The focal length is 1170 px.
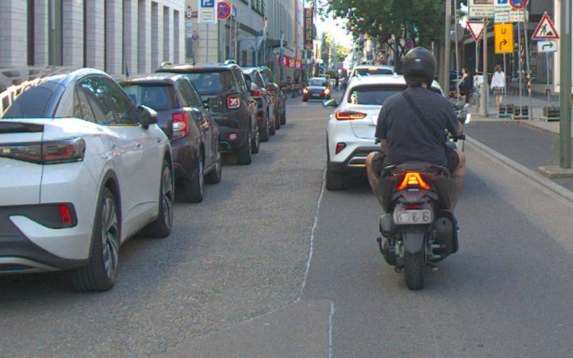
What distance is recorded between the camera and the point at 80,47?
2748cm

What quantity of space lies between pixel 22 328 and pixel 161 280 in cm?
161

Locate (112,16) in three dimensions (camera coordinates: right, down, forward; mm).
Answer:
(-4602, -4134, 31627)

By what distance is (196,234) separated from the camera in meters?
11.7

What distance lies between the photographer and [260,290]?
8.61 metres

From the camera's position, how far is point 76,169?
8136 millimetres

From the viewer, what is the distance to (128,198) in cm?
943

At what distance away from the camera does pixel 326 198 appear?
572 inches

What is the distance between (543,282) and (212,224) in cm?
442

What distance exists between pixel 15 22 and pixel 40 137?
48.6ft

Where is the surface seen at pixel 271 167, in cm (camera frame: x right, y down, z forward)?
(-23, -17, 1889)

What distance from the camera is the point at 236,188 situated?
52.7ft

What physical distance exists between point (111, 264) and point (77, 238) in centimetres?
78

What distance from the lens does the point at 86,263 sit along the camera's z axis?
8351mm

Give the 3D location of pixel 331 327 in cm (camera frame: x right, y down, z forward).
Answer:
(28, 87, 733)

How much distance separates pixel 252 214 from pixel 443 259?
4.85 metres

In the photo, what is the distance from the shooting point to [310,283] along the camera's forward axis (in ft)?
29.2

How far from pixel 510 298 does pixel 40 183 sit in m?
3.29
